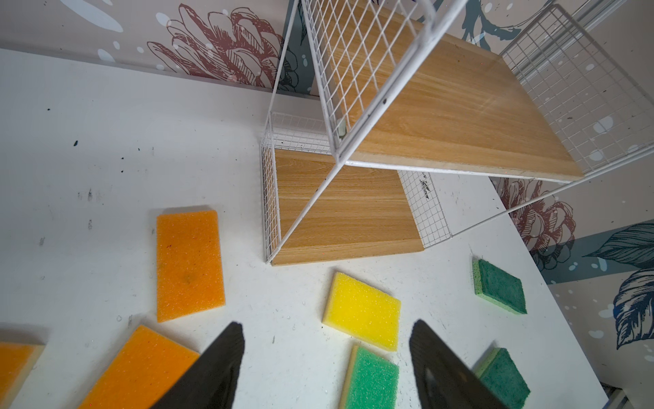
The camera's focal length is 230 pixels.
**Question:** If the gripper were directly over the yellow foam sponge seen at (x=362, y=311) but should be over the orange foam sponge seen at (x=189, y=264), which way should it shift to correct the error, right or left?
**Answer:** Left

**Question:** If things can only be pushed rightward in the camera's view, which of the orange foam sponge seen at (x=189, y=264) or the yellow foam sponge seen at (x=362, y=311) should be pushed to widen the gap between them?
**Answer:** The yellow foam sponge

